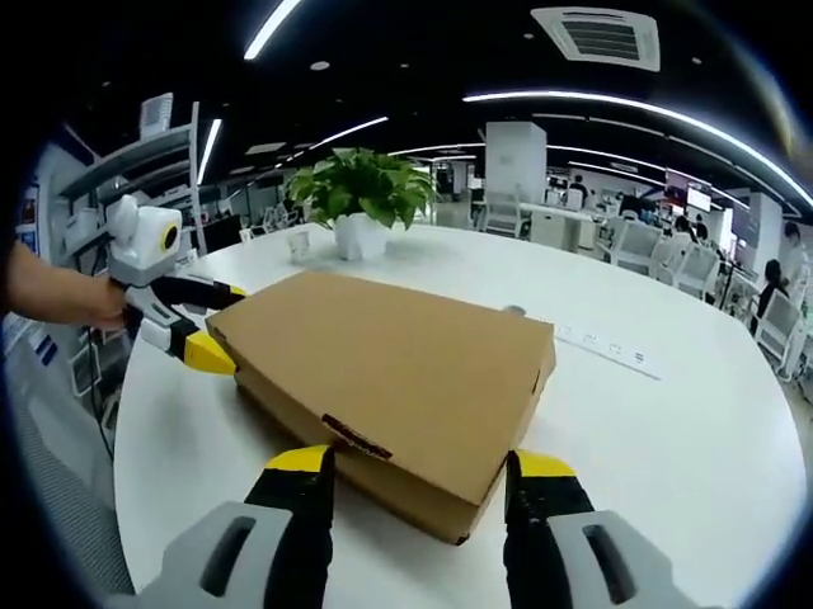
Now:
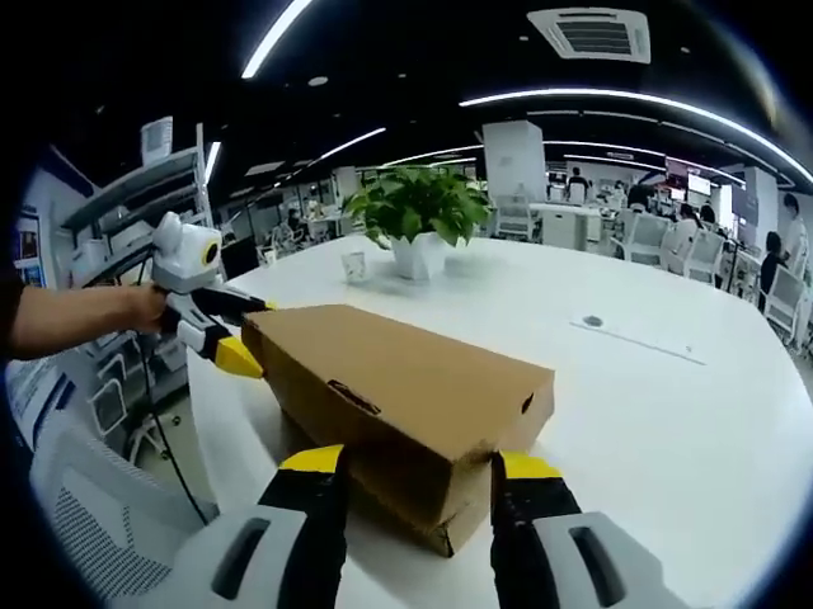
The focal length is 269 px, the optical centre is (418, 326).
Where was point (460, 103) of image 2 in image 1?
[463, 98]
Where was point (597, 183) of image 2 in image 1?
[599, 193]
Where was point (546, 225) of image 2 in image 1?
[535, 225]
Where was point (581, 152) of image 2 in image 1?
[585, 160]
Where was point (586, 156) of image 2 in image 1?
[590, 165]
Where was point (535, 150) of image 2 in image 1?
[536, 152]
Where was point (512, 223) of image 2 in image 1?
[501, 221]
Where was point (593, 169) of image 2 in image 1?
[597, 178]
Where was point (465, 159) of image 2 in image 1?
[467, 156]
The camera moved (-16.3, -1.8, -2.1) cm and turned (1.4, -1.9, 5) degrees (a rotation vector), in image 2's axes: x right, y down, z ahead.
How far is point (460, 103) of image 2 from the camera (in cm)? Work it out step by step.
Same point in image 1: (463, 98)
Lens distortion: too large to triangulate
Depth by eye ≈ 317.4 cm
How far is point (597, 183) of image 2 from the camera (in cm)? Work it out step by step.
Same point in image 1: (599, 193)
Lens distortion: too large to triangulate
Depth by eye ≈ 455.8 cm
